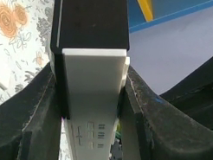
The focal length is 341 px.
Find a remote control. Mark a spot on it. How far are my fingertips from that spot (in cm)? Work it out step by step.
Where the fingertips would meet: at (91, 71), depth ≈ 14.9 cm
Remote control: at (93, 110), depth ≈ 12.7 cm
Ahead = object depth − fingertip depth = 12.7 − 14.9 = -2.2 cm
Right of the fingertips ≈ 0.1 cm
Down from the fingertips ≈ 1.2 cm
Total distance = √(ahead² + right² + down²) = √((-2.2)² + 0.1² + 1.2²) = 2.5 cm
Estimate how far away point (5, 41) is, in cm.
40.4
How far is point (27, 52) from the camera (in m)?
0.444
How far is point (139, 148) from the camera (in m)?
0.079
